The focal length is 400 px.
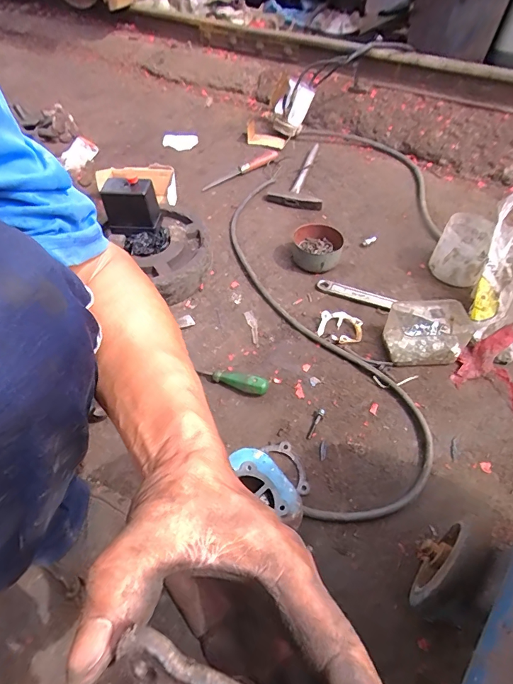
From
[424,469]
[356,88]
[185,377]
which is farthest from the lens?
[356,88]

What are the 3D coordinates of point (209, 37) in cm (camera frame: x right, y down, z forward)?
(-17.4, -112.9, 149.9)

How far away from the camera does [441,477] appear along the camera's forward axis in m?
0.569

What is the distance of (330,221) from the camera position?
94.0cm

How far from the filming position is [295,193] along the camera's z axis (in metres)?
0.960

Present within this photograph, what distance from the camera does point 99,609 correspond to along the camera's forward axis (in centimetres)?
12.7

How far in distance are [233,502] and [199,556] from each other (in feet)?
0.092

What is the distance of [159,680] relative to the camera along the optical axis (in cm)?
11.0

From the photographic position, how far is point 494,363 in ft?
2.228

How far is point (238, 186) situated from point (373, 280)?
45.5cm

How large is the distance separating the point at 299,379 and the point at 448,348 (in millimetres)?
250

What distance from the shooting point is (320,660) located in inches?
5.29

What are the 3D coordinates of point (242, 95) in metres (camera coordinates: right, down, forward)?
(-0.045, -0.808, 1.327)

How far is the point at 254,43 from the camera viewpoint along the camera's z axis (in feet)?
4.818

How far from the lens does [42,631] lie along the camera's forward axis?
449mm

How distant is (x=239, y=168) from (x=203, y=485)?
1024mm

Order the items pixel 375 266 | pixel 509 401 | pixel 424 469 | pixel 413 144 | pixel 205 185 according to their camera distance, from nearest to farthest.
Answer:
1. pixel 424 469
2. pixel 509 401
3. pixel 375 266
4. pixel 205 185
5. pixel 413 144

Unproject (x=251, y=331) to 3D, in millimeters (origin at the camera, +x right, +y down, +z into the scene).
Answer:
(-10, -20, 727)

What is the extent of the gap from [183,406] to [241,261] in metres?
0.621

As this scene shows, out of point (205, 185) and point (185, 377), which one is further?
point (205, 185)

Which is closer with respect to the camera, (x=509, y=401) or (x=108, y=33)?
(x=509, y=401)

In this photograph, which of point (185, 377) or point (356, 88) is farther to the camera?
point (356, 88)

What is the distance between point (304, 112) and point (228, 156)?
23.8 centimetres
